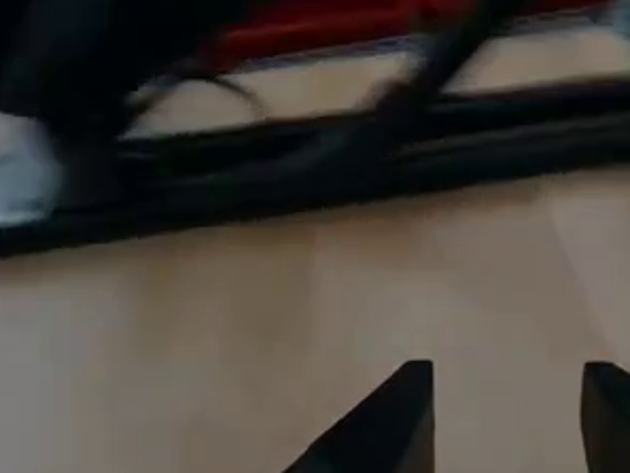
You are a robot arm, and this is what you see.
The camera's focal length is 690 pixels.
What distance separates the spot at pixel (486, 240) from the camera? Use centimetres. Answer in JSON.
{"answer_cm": 35.2}

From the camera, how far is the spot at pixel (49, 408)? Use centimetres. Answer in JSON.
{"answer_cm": 32.2}

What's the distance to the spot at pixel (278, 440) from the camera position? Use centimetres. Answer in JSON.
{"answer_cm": 28.2}

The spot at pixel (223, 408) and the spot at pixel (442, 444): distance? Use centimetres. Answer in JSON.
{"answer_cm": 9.6}

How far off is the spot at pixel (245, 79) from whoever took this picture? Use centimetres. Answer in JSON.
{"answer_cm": 54.0}

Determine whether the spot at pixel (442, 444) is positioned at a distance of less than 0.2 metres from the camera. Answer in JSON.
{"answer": false}

